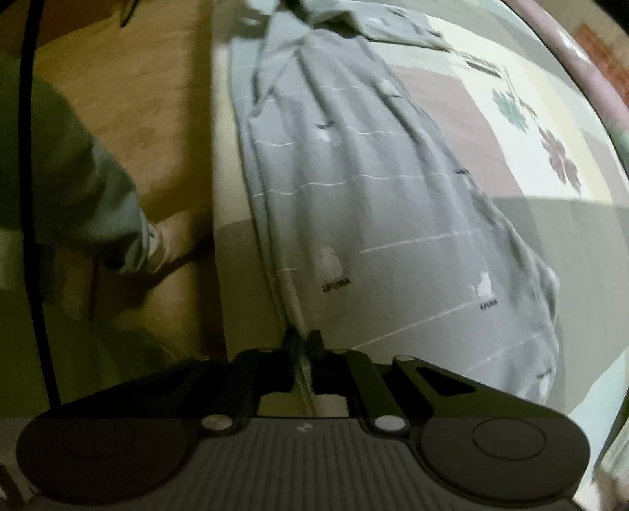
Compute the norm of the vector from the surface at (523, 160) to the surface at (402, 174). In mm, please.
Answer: 195 mm
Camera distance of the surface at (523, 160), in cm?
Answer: 25.3 cm
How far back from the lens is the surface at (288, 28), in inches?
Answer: 9.3 in
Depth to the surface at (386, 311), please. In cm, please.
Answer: 18.1 cm
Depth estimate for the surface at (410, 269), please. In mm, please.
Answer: 191 mm
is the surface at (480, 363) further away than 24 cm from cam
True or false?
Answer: false
